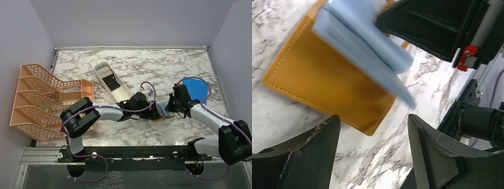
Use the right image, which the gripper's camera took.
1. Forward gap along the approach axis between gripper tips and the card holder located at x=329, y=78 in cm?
2.6 cm or so.
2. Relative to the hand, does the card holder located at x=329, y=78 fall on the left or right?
The answer is left.
